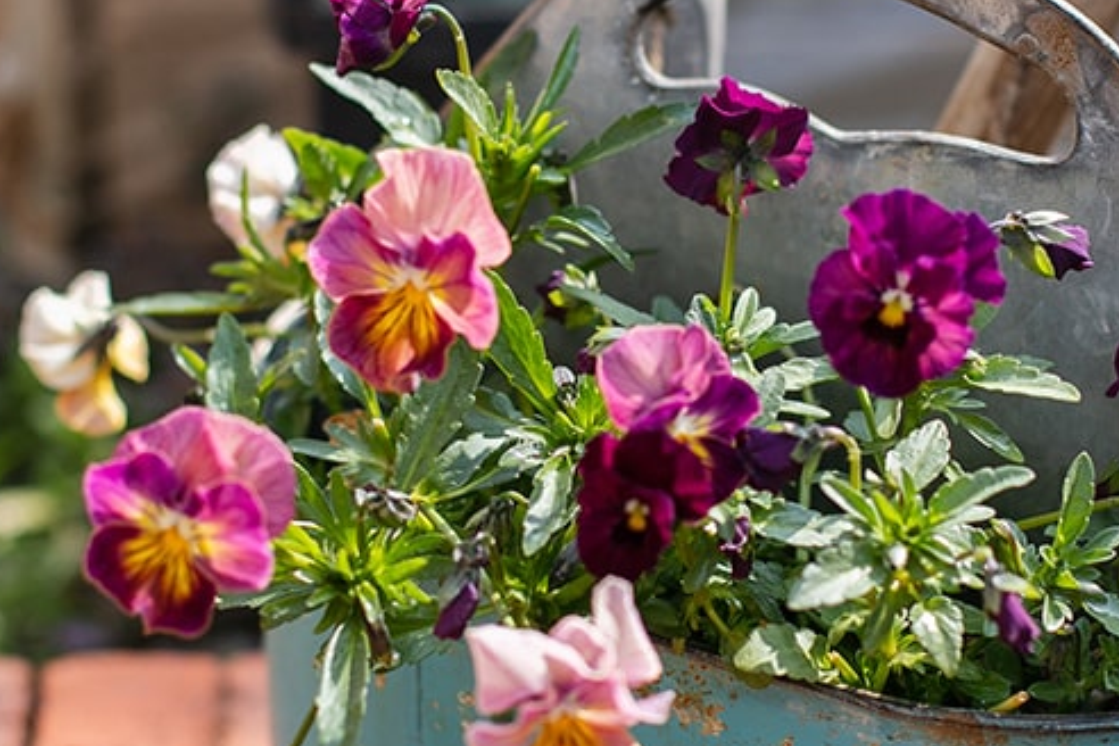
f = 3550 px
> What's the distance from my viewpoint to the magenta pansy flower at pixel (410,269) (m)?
0.683 m.
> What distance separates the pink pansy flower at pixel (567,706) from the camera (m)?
0.654 m.
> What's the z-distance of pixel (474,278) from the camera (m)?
0.682 m.
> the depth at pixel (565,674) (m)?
0.652 m.
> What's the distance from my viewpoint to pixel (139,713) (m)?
1.044 m.
